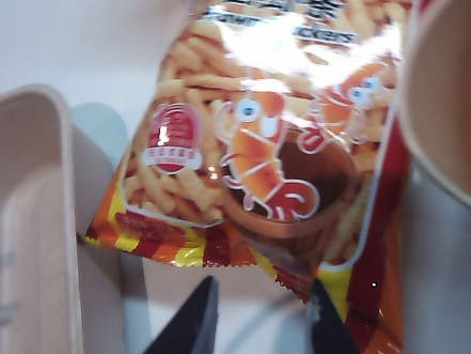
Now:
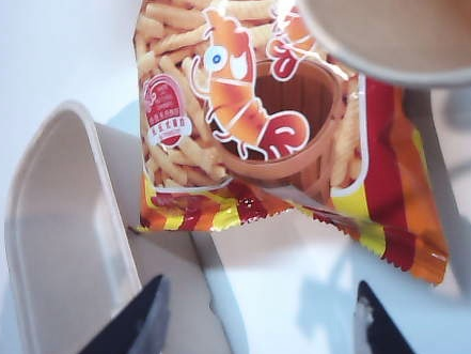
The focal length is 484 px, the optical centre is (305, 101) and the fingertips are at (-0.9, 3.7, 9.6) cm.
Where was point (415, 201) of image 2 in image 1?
[389, 295]
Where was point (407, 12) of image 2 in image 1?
[446, 138]
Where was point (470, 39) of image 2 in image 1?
[463, 167]
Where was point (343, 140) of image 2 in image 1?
[346, 222]
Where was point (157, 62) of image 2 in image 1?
[183, 91]
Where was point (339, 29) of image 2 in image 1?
[425, 143]
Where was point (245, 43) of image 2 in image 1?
[280, 107]
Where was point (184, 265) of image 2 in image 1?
[109, 286]
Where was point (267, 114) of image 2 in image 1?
[282, 177]
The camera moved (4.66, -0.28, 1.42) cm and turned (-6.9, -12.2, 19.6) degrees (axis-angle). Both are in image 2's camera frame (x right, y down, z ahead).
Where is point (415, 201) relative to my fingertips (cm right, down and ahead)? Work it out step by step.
Match in image 1: (389, 295)
Lens distortion: small
Without the rotation = (389, 295) rotated by (6.9, 12.2, -19.6) degrees = (548, 185)
Disparity in x = 548 - 415 = 133 px
Pixels from centre = 548 - 305 = 243 px
Depth = (focal length × move right - pixels from centre × move ahead) / disparity = (484 × 4.66 - 243 × 1.42) / 133 = (2255.44 - 345.06) / 133 = 1910.38 / 133 = 14.4 cm
Right of the camera = (x - centre x) × depth / focal length = (415 - 305) × 14.4 / 484 = 3.3 cm
Down from the camera = (y - centre y) × depth / focal length = (201 - 101) × 14.4 / 484 = 3.0 cm
Offset = (right, down, depth) - fingertips = (3.3, 3.0, 14.4) - (-0.9, 3.7, 9.6) = (4.2, -0.7, 4.8) cm
Would closing now pinch that exact spot? no
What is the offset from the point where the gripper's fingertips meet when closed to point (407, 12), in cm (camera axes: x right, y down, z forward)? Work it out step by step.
Match in image 1: (446, 138)
Lens distortion: small
Without the rotation = (446, 138) rotated by (6.9, 12.2, -19.6) degrees = (561, 8)
Disparity in x = 561 - 407 = 154 px
Pixels from centre = 561 - 305 = 256 px
Depth = (focal length × move right - pixels from centre × move ahead) / disparity = (484 × 4.66 - 256 × 1.42) / 154 = (2255.44 - 363.52) / 154 = 1891.92 / 154 = 12.3 cm
Right of the camera = (x - centre x) × depth / focal length = (407 - 305) × 12.3 / 484 = 2.6 cm
Down from the camera = (y - centre y) × depth / focal length = (12 - 101) × 12.3 / 484 = -2.3 cm
Offset = (right, down, depth) - fingertips = (2.6, -2.3, 12.3) - (-0.9, 3.7, 9.6) = (3.5, -6.0, 2.7) cm
Would closing now pinch that exact spot? no
